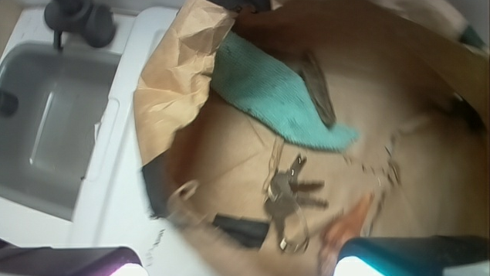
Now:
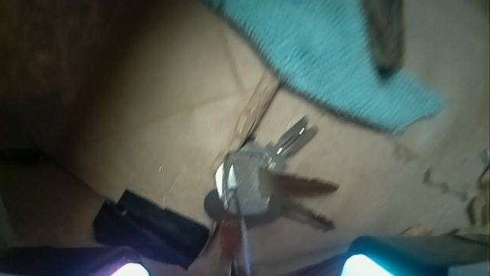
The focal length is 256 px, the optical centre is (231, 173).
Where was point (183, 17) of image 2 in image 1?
[227, 118]
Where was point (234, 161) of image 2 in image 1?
[275, 182]
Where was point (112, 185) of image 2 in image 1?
[207, 213]
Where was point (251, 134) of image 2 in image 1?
[277, 167]
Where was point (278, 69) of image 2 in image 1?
[283, 135]
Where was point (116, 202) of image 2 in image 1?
[212, 222]
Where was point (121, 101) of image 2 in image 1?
[203, 166]
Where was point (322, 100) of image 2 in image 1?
[306, 144]
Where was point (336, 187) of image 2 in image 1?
[323, 184]
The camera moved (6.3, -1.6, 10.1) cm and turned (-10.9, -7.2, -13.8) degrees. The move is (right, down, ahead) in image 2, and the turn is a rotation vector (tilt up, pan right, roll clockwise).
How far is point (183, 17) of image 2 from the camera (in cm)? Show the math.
In image 1: (227, 118)
Lens distortion: small
Without the rotation = (227, 118) rotated by (10.9, 7.2, 13.8) degrees = (280, 69)
Disparity in x = 280 - 183 = 97 px
Pixels from centre = 280 - 231 = 49 px
Depth = (focal length * move right - pixels from centre * move ahead) / disparity = (256 * 6.3 - 49 * 10.1) / 97 = (1612.8 - 494.9) / 97 = 1117.9 / 97 = 11.5 cm
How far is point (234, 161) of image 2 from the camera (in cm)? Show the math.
In image 1: (275, 182)
Lens distortion: small
Without the rotation = (275, 182) rotated by (10.9, 7.2, 13.8) degrees = (312, 148)
Disparity in x = 312 - 234 = 78 px
Pixels from centre = 312 - 231 = 81 px
Depth = (focal length * move right - pixels from centre * move ahead) / disparity = (256 * 6.3 - 81 * 10.1) / 78 = (1612.8 - 818.1) / 78 = 794.7 / 78 = 10.2 cm
